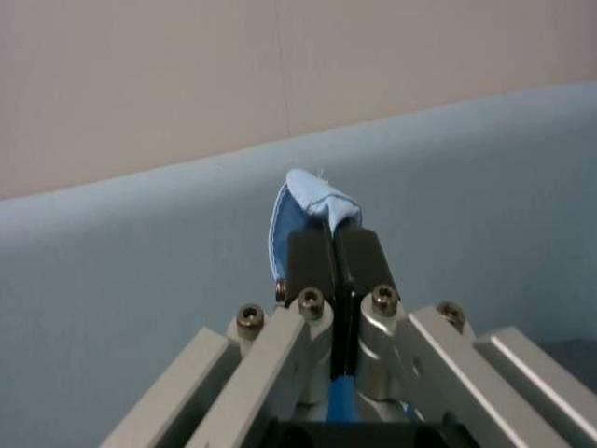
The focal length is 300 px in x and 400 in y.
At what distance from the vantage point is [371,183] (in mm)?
512

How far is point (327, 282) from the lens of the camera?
10.5 cm

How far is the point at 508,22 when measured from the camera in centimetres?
55.3

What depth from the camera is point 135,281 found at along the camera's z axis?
504 mm

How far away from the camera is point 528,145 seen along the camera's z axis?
52.6cm

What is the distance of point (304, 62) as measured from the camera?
538 mm

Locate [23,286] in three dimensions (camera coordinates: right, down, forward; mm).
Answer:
(-444, 73, 490)

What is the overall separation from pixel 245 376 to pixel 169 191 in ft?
1.560

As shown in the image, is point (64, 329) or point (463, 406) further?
point (64, 329)

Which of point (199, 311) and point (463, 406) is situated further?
point (199, 311)

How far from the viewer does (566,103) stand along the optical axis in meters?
0.535

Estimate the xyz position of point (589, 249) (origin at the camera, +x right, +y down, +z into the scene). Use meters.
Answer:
(0.565, 0.034, 0.576)

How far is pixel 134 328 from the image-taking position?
1.715ft

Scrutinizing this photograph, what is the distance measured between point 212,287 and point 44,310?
10.98 inches

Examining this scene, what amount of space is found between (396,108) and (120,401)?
0.664m

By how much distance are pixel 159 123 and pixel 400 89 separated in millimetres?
447

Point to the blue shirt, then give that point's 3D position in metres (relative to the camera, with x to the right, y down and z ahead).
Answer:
(312, 200), at (0.008, -0.009, 0.139)
